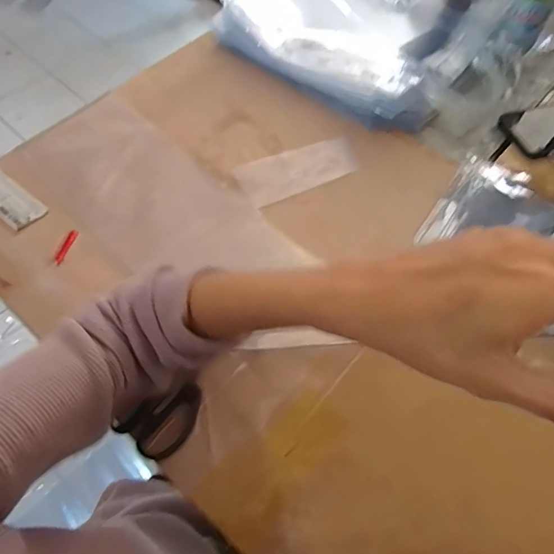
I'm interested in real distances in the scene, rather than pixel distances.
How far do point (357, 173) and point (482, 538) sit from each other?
38.2 cm

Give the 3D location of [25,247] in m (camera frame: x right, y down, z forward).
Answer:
(-0.265, -0.031, 0.473)

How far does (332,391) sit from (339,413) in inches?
0.76

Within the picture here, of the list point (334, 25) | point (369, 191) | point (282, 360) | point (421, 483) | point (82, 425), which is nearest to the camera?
point (82, 425)

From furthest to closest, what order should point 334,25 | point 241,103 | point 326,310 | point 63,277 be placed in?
point 334,25 > point 241,103 > point 63,277 > point 326,310

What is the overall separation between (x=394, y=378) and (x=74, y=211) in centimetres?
37.8

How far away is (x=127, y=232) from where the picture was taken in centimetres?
48.7

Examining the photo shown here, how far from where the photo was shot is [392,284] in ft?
0.656

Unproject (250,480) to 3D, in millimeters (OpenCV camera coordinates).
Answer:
(-22, 164, 362)

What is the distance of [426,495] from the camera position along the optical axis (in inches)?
13.93

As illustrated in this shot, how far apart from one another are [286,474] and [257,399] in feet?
0.213

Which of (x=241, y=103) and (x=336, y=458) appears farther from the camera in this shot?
(x=241, y=103)

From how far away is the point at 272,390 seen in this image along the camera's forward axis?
399 millimetres

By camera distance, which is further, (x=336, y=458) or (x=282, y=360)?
(x=282, y=360)

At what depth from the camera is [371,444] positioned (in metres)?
0.377

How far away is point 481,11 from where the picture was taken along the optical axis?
0.592 meters

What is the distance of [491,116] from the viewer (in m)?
0.599

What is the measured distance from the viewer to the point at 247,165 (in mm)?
532

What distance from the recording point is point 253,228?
1.630 feet

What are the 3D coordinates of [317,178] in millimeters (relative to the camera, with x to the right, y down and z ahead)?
(47, -115, 527)

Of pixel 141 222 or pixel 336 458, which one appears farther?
pixel 141 222

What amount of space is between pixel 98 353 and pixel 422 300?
21.0 cm

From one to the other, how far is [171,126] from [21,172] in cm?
18.4
